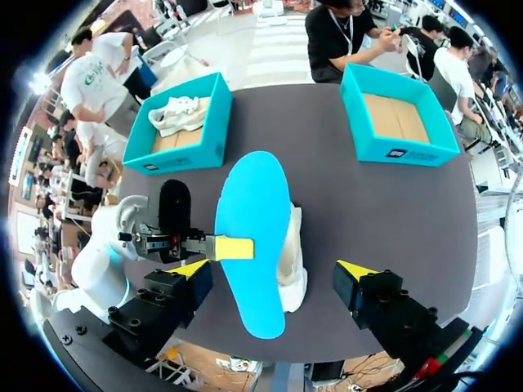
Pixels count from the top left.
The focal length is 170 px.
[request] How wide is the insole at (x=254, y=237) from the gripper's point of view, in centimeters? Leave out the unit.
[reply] 8.2
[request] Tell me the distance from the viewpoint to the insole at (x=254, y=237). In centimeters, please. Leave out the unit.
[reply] 18.3
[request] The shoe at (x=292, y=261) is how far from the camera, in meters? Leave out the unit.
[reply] 0.338
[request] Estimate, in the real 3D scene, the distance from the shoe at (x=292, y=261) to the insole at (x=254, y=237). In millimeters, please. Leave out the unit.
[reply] 187
